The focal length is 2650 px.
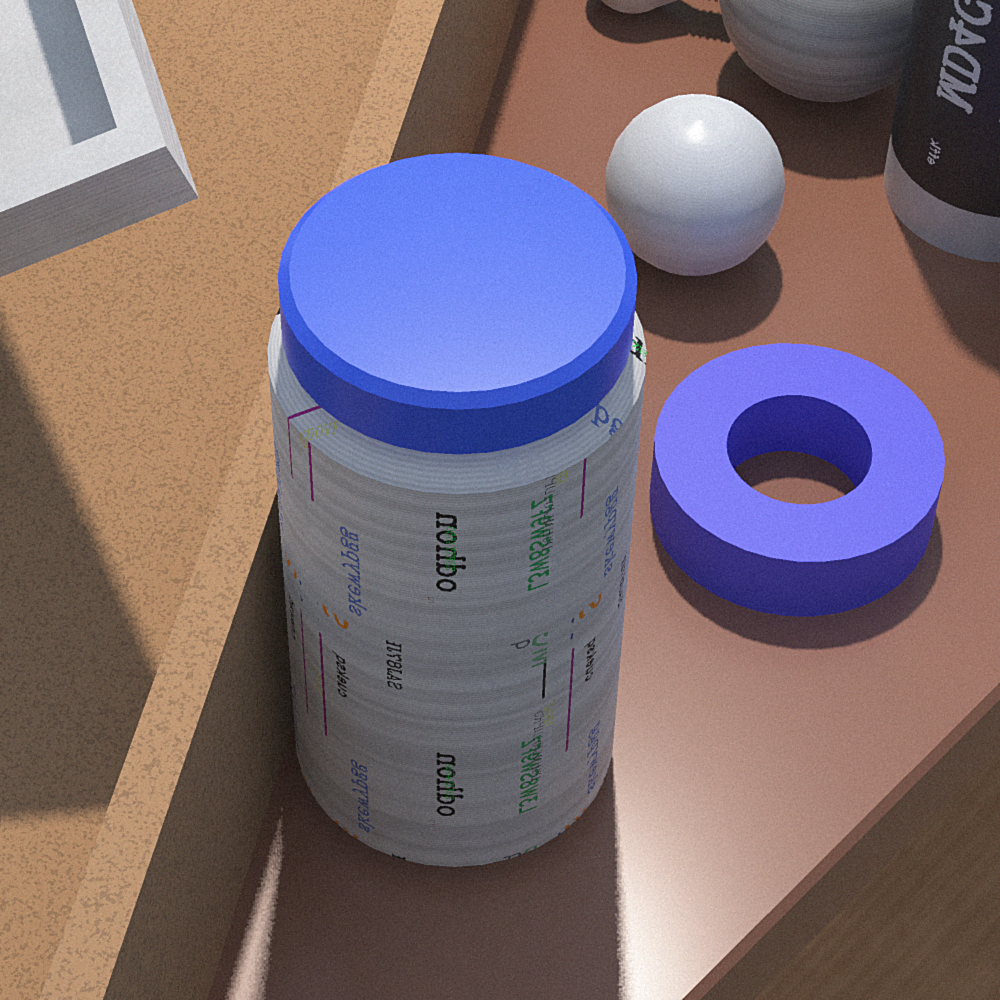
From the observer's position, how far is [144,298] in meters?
0.629

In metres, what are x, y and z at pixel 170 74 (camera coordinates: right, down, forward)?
(-0.085, -0.109, 0.681)

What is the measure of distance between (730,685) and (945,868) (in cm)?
86.9

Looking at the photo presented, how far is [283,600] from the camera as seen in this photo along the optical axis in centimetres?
52.1

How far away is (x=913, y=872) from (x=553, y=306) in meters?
1.006

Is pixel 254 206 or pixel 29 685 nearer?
pixel 29 685

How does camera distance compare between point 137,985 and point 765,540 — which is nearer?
point 137,985

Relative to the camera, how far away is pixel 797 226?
0.653 m

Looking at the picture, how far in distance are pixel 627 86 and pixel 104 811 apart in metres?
0.253

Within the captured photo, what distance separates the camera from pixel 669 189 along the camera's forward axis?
610mm

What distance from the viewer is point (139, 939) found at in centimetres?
44.6

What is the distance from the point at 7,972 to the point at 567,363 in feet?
0.576

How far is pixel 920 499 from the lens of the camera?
571 millimetres

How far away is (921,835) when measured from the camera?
1410mm

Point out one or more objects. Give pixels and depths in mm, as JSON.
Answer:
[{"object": "ball", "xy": [695, 184], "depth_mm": 609}]

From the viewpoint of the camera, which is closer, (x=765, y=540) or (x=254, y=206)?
(x=765, y=540)

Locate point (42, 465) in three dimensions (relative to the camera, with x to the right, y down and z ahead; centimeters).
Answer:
(-10.3, -0.8, 59.5)

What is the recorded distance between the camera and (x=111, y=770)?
21.34 inches
